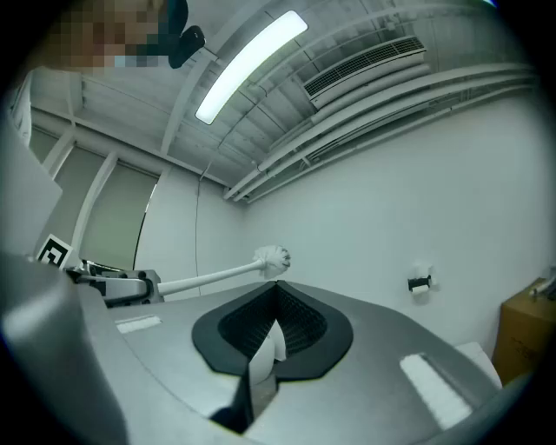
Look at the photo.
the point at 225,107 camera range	1.15 metres
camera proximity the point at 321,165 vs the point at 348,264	the point at 348,264
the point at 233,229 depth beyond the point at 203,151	0.52 metres
